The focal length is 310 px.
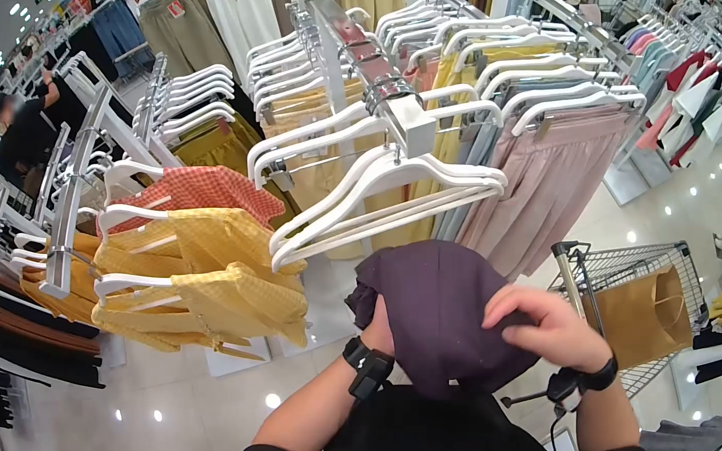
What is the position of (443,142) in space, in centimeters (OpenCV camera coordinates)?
(20.2, -20.6, 73.7)

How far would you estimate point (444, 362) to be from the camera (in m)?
0.31

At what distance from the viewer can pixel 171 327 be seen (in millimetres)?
526

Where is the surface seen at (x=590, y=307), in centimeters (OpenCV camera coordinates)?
(62.2, 22.5, 66.7)

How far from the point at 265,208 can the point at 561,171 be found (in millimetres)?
633

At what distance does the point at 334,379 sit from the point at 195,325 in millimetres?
329

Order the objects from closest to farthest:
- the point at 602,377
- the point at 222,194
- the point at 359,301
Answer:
1. the point at 602,377
2. the point at 359,301
3. the point at 222,194

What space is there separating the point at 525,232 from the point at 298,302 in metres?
0.59

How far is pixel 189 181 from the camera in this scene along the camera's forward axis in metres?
0.51

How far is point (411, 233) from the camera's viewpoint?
3.845 ft

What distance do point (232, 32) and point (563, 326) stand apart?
207.1cm

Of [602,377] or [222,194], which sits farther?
[222,194]

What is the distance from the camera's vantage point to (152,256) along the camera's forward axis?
0.53m

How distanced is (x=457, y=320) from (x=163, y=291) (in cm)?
43.3

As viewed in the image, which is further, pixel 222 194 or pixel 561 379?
pixel 222 194

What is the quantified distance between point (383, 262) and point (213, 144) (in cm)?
61.0

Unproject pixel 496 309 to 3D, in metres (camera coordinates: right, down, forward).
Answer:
(0.130, 0.081, 0.274)

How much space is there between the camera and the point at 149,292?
413mm

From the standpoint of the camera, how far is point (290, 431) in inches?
14.17

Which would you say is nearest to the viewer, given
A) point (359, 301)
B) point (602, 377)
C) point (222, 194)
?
point (602, 377)

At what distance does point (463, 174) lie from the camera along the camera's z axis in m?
0.41

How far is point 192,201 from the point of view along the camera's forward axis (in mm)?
545

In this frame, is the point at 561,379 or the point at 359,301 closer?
the point at 561,379
